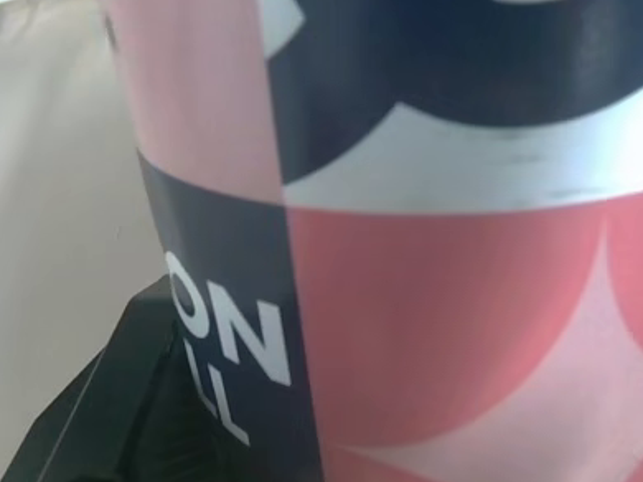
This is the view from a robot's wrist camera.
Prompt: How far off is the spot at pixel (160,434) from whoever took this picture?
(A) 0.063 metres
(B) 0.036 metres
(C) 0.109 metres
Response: A

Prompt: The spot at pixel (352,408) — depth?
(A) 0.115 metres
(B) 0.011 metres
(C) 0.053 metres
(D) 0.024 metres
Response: C

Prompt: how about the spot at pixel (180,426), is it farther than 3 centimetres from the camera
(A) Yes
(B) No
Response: A

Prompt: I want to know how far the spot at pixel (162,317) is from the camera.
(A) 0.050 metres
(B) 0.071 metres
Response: B

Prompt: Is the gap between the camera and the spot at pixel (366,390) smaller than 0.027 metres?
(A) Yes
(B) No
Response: B

